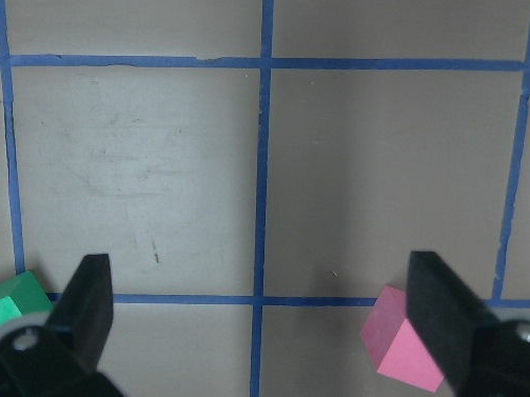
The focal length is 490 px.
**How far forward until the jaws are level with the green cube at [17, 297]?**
26.7 centimetres

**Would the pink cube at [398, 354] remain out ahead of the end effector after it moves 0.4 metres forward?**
No

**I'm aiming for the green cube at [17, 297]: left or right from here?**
Left

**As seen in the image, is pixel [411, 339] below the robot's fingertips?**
Yes

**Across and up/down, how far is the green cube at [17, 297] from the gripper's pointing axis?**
Left 21.0 centimetres, down 16.5 centimetres

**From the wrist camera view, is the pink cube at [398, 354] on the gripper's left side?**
No

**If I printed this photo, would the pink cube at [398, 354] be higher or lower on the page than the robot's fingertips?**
Lower

